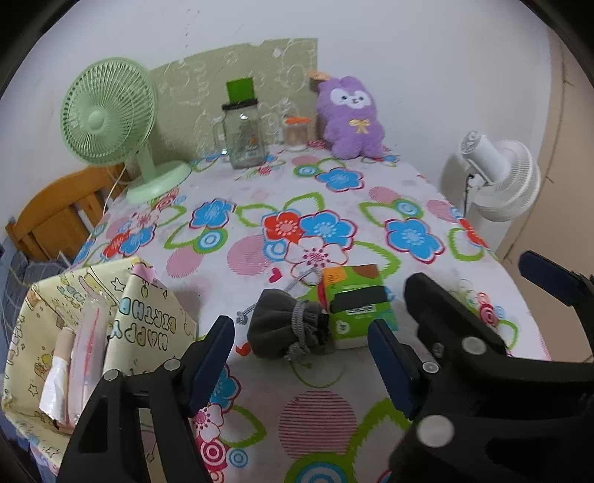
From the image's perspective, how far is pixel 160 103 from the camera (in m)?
0.389

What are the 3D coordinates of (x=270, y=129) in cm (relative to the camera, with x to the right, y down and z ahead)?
(-7.3, -32.6, 50.1)

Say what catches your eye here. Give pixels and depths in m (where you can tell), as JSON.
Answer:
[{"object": "purple plush bunny", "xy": [353, 115], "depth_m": 0.391}, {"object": "green desk fan", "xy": [111, 123]}, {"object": "grey drawstring pouch", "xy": [288, 323], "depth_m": 0.161}, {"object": "green tissue pack", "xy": [358, 308], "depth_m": 0.173}, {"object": "yellow fabric basket", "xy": [145, 327], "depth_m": 0.112}, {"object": "orange lid", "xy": [297, 120], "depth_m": 0.413}]

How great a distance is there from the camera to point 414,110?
483mm

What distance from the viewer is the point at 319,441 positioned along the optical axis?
0.414 feet

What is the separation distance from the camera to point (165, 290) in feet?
0.483

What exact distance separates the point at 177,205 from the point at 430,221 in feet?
1.354

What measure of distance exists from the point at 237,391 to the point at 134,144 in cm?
42.2

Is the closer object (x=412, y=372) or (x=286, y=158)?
(x=412, y=372)

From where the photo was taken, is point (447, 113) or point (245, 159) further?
point (447, 113)

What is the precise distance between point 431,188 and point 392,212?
0.439 feet

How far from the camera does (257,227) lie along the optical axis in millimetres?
293

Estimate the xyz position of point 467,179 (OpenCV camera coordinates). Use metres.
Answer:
(0.484, -0.230, 0.496)

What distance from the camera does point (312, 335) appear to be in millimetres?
157

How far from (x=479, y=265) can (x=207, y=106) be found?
2.049 feet

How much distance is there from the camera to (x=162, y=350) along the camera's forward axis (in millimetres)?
125

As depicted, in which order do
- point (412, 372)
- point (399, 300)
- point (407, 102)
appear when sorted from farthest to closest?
point (407, 102), point (399, 300), point (412, 372)

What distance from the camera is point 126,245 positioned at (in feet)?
0.971
